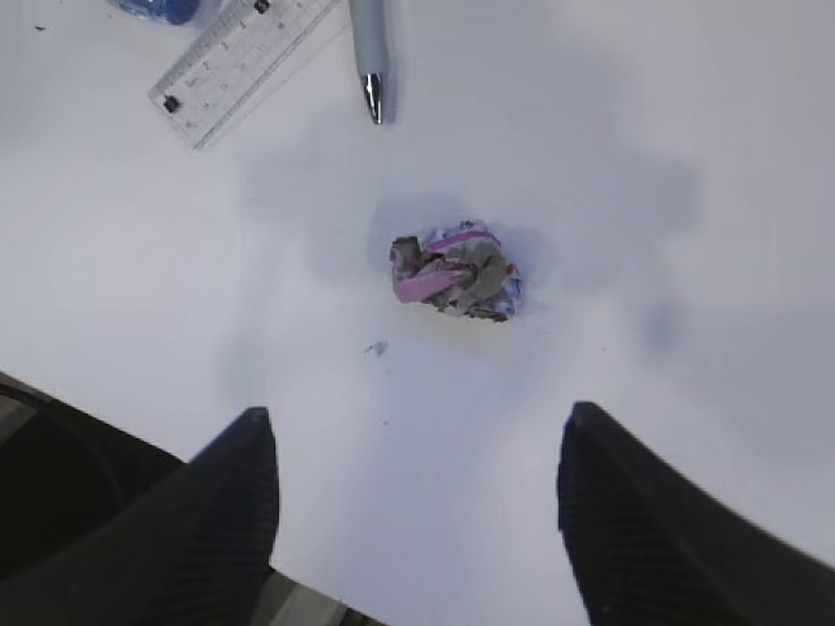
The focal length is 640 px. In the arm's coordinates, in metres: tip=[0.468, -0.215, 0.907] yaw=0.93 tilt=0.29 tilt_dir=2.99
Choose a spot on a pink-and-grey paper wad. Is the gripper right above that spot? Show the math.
Pink-and-grey paper wad: pixel (452, 271)
Going straight down, the gripper lands at: (447, 314)
Gap right in the picture ≈ 0.001 m
Gap up in the picture ≈ 0.015 m
Picture right, in the arm's axes = (cos(yaw), sin(yaw)) = (cos(0.93), sin(0.93)) = (0.598, 0.802)
Picture up, in the arm's axes = (-sin(yaw), cos(yaw)) = (-0.802, 0.598)
Move = gap right * picture right + gap up * picture up = 0.001 * (0.598, 0.802) + 0.015 * (-0.802, 0.598) = (-0.011, 0.010) m
Goal = tip + move = (0.468, -0.215) + (-0.011, 0.010) = (0.457, -0.205) m
Length of the move = sqrt((-0.011)^2 + 0.010^2) = 0.015 m
Lined up (within 0.02 m)? 0.015 < 0.02, so yes
